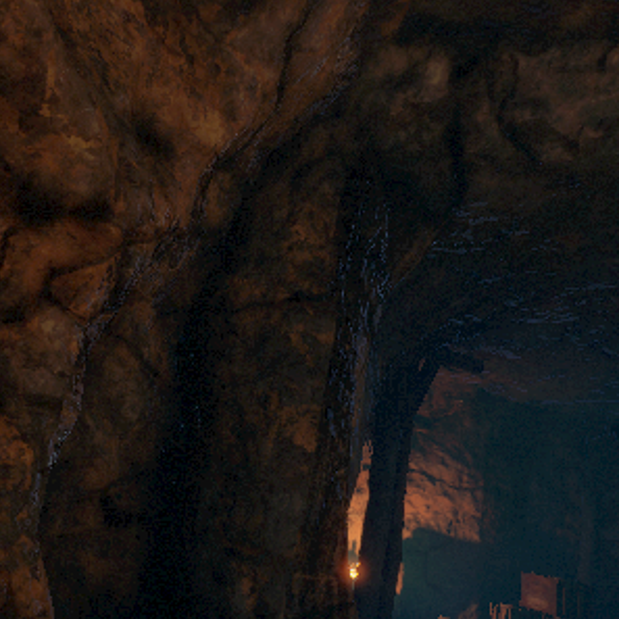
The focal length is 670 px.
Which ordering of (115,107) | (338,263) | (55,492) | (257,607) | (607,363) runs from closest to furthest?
(115,107) < (55,492) < (257,607) < (338,263) < (607,363)

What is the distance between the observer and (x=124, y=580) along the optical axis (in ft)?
14.4

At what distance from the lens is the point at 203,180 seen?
451 centimetres

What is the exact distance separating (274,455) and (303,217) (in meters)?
1.86

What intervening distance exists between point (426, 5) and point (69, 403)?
3877 millimetres

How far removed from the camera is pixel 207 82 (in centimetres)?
411

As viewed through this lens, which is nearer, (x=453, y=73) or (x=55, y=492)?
(x=55, y=492)

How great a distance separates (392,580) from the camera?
8.84m

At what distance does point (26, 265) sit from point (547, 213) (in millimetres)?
5000

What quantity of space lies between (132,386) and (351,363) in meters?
1.78

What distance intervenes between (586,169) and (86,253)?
431cm

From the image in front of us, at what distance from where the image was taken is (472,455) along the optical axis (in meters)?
13.9

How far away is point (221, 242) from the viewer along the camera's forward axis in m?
5.36

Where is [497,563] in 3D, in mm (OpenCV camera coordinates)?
(3564, 4943, 13303)

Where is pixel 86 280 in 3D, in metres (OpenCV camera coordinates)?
(-1.07, -0.14, 3.07)

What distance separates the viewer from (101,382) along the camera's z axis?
4370 mm

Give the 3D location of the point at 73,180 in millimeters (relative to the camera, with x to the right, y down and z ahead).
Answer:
(-1127, -613, 3077)

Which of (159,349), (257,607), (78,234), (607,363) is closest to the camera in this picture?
(78,234)

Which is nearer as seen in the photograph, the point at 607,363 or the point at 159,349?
the point at 159,349

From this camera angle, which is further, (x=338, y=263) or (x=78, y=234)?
(x=338, y=263)

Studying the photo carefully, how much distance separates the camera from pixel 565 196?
6129 mm

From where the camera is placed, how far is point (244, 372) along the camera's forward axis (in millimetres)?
4923

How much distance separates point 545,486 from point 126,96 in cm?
1271
